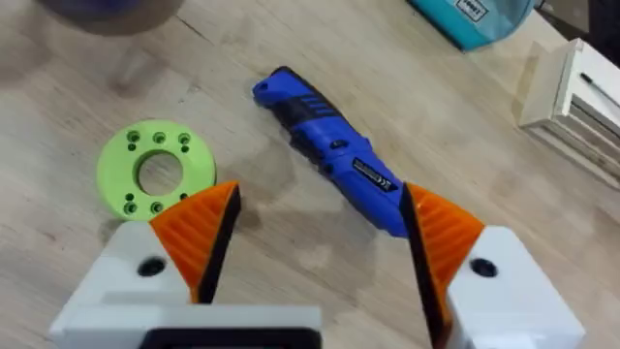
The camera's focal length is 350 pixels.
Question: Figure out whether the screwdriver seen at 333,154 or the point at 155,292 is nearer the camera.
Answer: The point at 155,292

